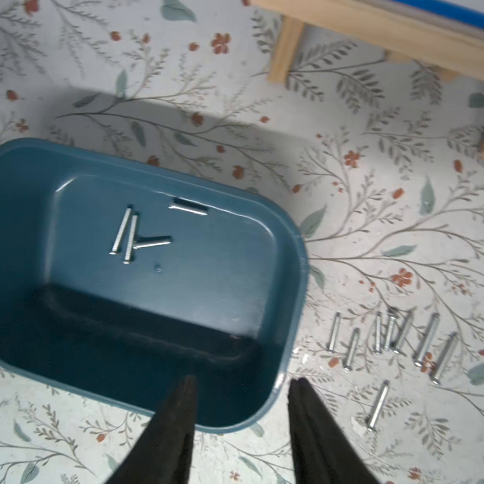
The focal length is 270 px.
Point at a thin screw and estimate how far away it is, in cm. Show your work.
Location: (386, 384)
Opposite edges: (369, 430), (387, 380)
Size in pixels = √((387 - 369)² + (430 - 380)²) = 53 px
Actual size ≈ 4.9 cm
Distance = focal length · actual size / size in pixels = 270 · 4.9 / 53 = 25.0 cm
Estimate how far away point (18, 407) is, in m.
0.286
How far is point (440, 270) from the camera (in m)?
0.235
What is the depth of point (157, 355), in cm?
25.4
